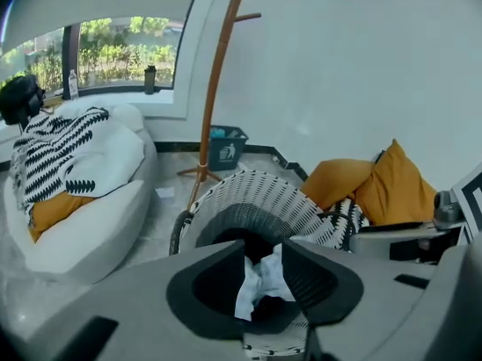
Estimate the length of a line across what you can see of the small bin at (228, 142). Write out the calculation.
Physical span ≈ 30.1 cm
Opposite edges: (226, 170), (229, 127)
Span in pixels = √((229 − 226)² + (170 − 127)²) = 43 px
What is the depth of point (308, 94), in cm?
101.2
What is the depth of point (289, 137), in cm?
122.8
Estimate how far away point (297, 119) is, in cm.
113.5
